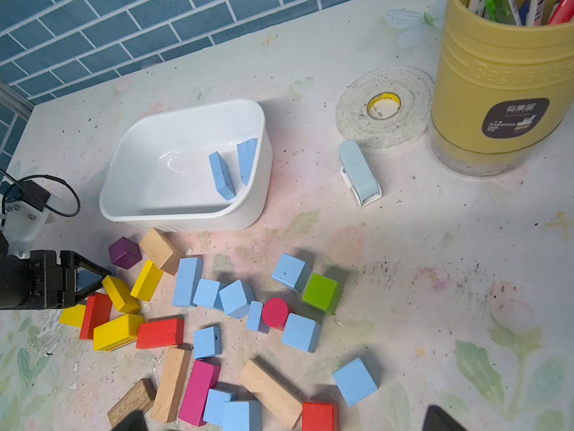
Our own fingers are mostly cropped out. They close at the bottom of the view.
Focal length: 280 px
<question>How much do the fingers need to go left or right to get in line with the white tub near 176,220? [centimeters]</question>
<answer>13.4 cm to the left, roughly.</answer>
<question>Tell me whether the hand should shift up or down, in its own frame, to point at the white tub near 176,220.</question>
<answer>Shift down.</answer>
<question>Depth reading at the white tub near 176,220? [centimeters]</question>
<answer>The white tub near 176,220 sits about 36.5 cm away.</answer>
